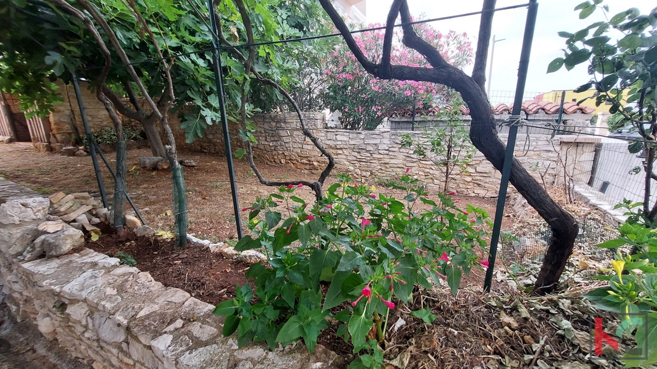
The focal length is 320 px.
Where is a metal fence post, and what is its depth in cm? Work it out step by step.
Pixel: (90, 140)
Opposite edges: (73, 72), (105, 206)
Span in the image = √((105 − 73)² + (206 − 72)²) = 138 px
Actual span ≈ 127.1 cm
Distance from the camera = focal length × actual span ÷ span in the image = 320 × 127.1 ÷ 138 = 294.7 cm
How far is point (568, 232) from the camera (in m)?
1.800
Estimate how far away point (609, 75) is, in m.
1.648
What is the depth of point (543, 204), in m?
1.817
